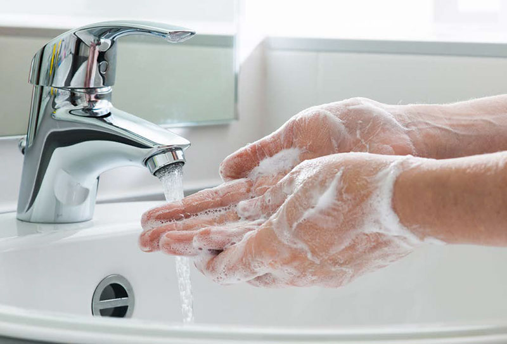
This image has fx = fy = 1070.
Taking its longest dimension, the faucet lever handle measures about 10.7 centimeters.
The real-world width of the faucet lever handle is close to 4.0 centimeters.
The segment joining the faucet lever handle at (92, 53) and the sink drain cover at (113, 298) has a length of 16.7 centimeters.
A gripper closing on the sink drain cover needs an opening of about 3.0 centimeters.
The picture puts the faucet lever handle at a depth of 67.7 centimeters.
